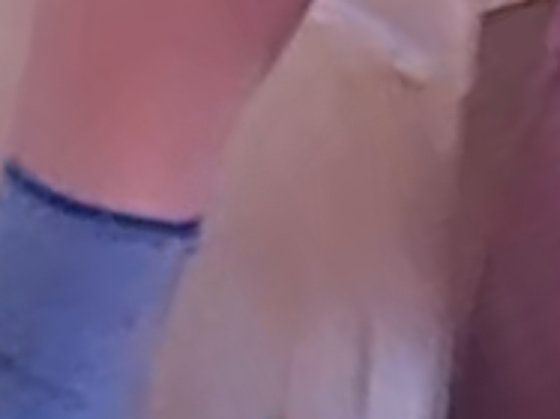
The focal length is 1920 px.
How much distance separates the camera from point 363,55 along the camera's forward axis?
0.625 meters

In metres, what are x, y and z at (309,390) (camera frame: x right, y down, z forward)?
(0.009, 0.055, 0.585)

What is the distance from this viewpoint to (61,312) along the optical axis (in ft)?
1.542

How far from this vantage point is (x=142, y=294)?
0.475m

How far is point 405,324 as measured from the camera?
602mm

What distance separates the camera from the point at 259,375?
0.580 metres

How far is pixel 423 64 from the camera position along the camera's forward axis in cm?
64.0

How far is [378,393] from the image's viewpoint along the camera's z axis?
0.591 meters

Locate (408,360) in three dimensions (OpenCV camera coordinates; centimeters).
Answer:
(4.0, 4.7, 59.8)

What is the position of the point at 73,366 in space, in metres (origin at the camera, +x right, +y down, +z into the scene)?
(-0.050, 0.038, 0.471)

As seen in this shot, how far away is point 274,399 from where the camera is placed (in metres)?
0.581

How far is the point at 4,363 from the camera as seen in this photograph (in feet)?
1.534
